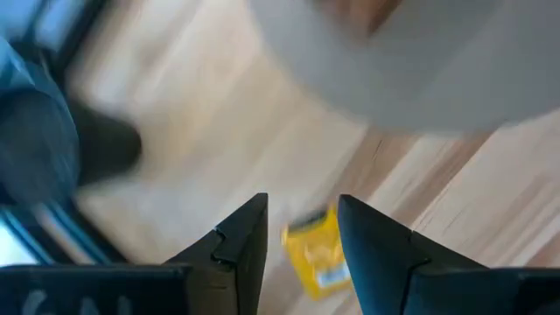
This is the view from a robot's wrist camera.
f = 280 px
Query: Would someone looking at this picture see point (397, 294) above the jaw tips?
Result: No
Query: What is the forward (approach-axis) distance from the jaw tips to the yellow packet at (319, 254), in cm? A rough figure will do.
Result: 13 centimeters
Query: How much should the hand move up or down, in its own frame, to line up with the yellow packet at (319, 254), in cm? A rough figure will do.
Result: Down by 12 centimeters
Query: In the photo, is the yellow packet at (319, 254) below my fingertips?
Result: Yes
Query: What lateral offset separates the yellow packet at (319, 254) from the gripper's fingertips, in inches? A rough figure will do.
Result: Right by 1 inch
